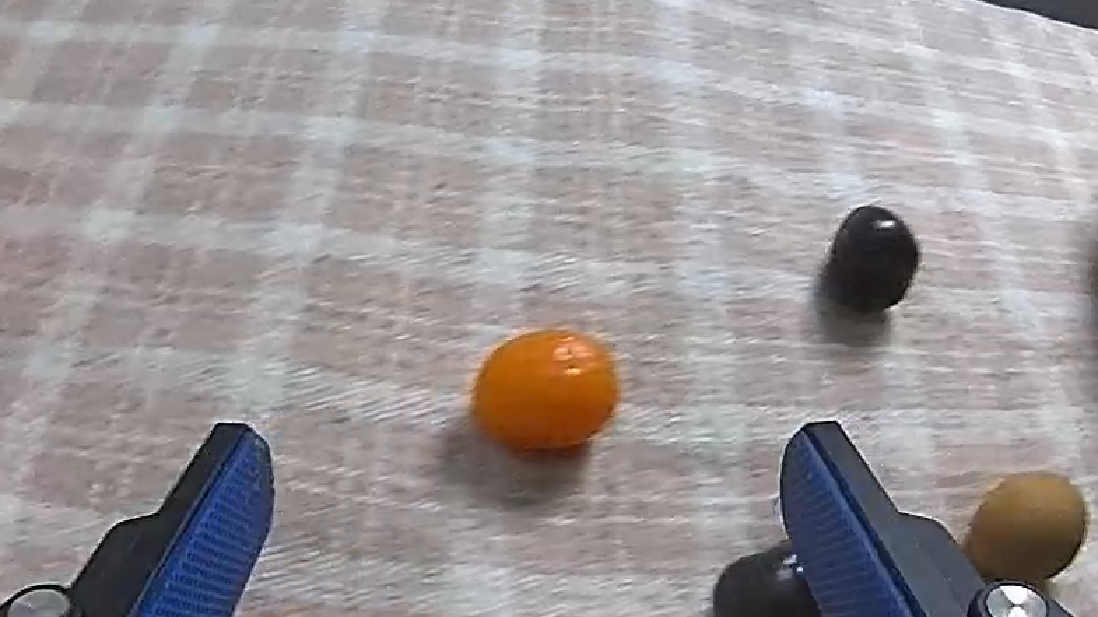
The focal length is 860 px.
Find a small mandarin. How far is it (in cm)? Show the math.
Pixel: (547, 389)
Edge pixels: (470, 391), (620, 391)
Size in pixels = 620 - 470 = 150 px
True size ~ 2.9 cm
Distance from the camera = focal length * true size / size in pixels = 860 * 2.9 / 150 = 16.6 cm
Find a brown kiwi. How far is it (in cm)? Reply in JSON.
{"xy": [1027, 522], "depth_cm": 14.9}
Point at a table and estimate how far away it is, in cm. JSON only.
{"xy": [407, 121], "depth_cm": 22.9}
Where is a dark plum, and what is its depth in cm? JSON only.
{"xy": [754, 610], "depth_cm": 13.5}
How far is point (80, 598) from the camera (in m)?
0.073
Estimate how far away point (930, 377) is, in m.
0.195
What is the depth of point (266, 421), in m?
0.164
